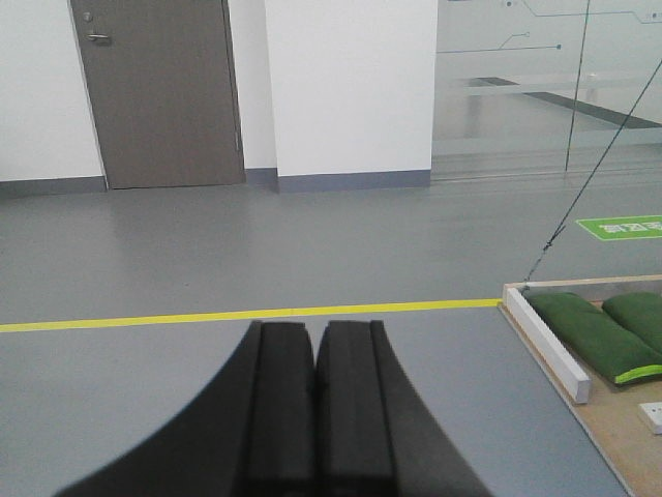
The spot at (261, 208) sits 9.6 ft from the camera.
From the camera's viewpoint, the closer of the spot at (434, 396) and the spot at (171, 132) is the spot at (434, 396).
The spot at (333, 118) lies at roughly 9.9 ft from the camera.
